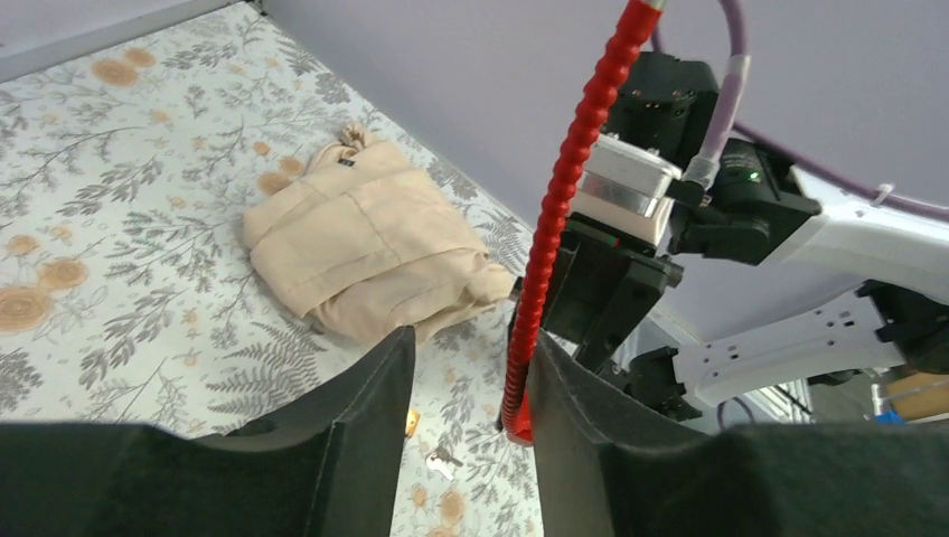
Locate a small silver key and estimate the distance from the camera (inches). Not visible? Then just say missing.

444,461, 19.9 inches

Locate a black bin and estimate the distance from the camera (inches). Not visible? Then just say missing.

missing

